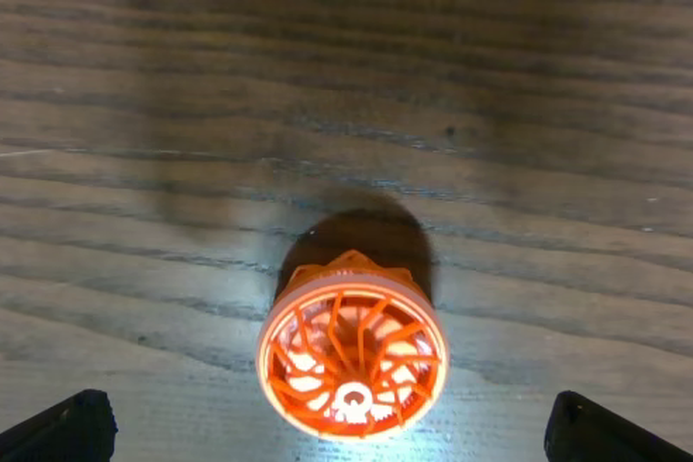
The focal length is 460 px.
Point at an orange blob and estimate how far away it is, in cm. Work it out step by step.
Position in the image: (351, 359)
Edges: (267, 318), (442, 382)
Apparent size = sqrt((442 - 267)^2 + (382 - 318)^2) = 186 px
True size: about 5.0 cm
Distance = focal length * true size / apparent size = 460 * 5.0 / 186 = 12.4 cm
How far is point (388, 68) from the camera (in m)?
0.118
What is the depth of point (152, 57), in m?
0.119
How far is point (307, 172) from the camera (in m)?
0.128
